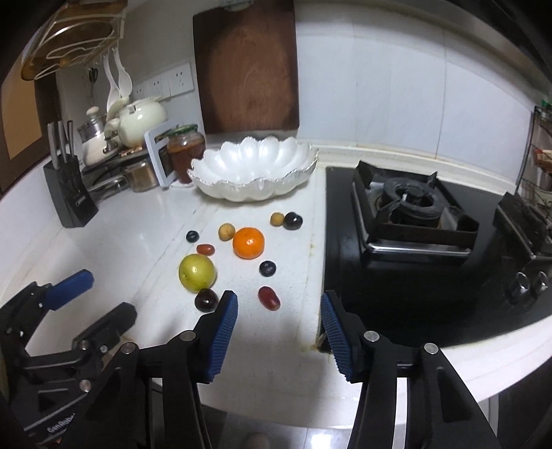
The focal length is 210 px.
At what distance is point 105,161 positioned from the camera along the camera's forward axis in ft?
1.455

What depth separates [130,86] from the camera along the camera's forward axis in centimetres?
37.8

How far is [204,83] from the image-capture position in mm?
433

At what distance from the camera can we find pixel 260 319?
0.741ft

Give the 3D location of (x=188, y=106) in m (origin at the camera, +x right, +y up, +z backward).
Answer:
(-0.270, 0.391, -0.508)

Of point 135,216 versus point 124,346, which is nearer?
point 124,346

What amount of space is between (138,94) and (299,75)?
52.9 cm

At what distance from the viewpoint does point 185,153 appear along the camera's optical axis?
17.76 inches

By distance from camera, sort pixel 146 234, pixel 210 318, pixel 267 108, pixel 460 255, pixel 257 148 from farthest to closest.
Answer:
pixel 257 148
pixel 267 108
pixel 146 234
pixel 460 255
pixel 210 318

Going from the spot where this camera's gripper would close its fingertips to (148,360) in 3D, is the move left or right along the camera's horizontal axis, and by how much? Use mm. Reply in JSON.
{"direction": "left", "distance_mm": 52}

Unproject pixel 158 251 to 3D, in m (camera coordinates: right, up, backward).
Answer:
(-0.206, -0.023, -0.323)

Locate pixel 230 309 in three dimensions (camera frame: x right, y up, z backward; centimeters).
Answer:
(-2.4, -3.6, -10.2)

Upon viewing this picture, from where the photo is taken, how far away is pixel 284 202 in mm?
400

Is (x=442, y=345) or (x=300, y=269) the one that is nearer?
(x=442, y=345)

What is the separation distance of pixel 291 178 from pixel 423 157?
0.427 meters

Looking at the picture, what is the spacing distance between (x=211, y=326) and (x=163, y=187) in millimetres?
519

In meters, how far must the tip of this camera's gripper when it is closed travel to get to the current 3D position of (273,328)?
0.107

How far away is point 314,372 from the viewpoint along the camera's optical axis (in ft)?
0.574

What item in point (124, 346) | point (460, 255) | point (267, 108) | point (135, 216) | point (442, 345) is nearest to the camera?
point (124, 346)

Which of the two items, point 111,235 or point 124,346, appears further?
point 111,235

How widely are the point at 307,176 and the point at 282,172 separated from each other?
115 millimetres

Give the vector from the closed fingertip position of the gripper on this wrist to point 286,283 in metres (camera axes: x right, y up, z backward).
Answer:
(0.008, -0.020, -0.133)

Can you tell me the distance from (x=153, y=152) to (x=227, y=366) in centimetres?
48.3

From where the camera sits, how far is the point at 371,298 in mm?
227

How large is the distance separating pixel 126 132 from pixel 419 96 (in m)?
0.778

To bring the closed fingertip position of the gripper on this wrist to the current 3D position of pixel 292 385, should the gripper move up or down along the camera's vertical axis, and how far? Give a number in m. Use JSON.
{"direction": "down", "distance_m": 0.103}

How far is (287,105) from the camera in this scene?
449 millimetres
